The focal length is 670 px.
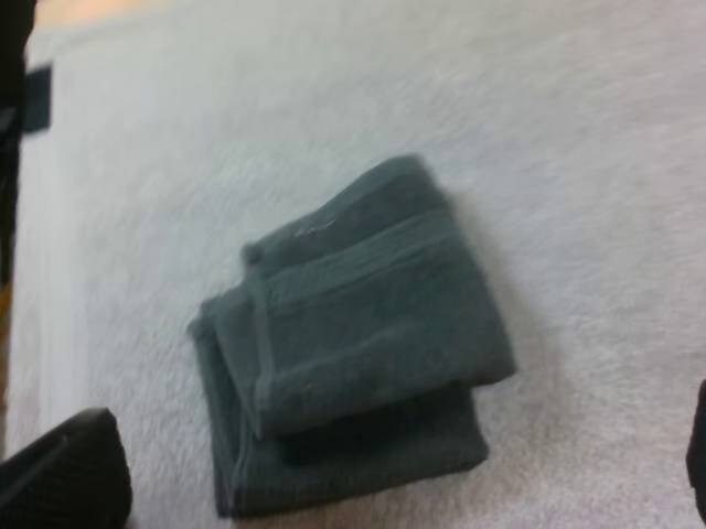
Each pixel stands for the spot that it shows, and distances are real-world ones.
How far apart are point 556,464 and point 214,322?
20.3 centimetres

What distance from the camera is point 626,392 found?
36.2cm

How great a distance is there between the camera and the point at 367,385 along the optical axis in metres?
0.348

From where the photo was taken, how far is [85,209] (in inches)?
18.17

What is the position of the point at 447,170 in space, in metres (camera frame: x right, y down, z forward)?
(0.052, -0.070, 0.439)

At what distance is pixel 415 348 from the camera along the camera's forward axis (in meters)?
0.353

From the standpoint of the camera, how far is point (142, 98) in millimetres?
499

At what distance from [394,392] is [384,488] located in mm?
48

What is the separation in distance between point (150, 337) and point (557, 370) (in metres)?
0.241

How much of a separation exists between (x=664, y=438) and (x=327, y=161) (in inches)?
10.38

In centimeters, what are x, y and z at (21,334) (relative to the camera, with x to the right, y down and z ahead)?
(-21.6, 3.6, 42.4)

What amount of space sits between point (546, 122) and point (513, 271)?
0.112 meters

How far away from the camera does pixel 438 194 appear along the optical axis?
398 millimetres

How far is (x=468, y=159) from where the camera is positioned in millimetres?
440

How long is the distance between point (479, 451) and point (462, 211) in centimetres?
15.2

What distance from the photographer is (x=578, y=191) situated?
419 mm

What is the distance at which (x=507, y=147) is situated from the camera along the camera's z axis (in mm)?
440

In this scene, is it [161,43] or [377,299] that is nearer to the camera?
[377,299]

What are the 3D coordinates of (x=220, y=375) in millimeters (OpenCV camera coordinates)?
(-83, 55, 378)
